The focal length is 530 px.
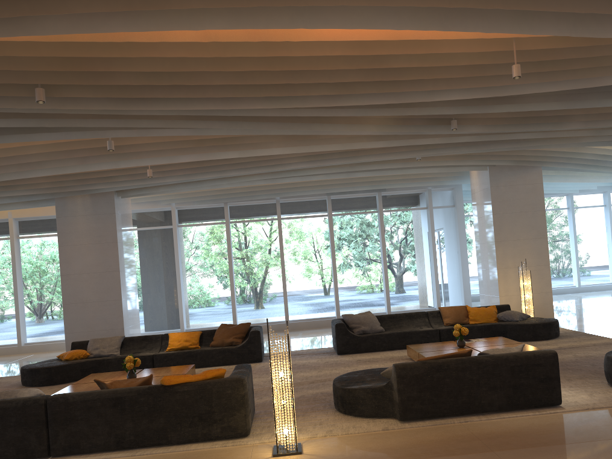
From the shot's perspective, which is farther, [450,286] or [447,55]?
[450,286]

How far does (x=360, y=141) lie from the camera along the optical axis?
8777 mm

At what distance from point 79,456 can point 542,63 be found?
647cm

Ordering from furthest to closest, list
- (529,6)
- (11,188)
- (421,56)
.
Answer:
1. (11,188)
2. (421,56)
3. (529,6)

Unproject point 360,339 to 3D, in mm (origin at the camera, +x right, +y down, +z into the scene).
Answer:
(968, 1958, 9422)

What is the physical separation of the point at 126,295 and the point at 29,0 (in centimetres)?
880

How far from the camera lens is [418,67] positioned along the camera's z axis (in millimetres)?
6201

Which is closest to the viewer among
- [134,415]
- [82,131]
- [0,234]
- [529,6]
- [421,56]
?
[529,6]

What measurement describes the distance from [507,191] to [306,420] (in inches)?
336

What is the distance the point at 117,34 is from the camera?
5312mm

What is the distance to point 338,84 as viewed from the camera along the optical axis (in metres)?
6.28

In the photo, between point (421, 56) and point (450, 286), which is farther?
point (450, 286)

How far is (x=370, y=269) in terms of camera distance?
572 inches

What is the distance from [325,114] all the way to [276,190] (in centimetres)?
700

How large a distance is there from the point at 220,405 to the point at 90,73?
362 centimetres

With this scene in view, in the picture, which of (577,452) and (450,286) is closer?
(577,452)

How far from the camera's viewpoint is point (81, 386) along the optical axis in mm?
7346

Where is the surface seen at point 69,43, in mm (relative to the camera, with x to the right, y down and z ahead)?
(-2291, -1798, 5375)

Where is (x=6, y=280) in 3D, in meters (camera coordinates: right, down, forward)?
(-7.80, 1.33, 14.18)

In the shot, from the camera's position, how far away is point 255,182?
38.4ft

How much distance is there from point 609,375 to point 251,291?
9910 millimetres

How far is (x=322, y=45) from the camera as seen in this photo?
18.9 feet

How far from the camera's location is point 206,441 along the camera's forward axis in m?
5.11
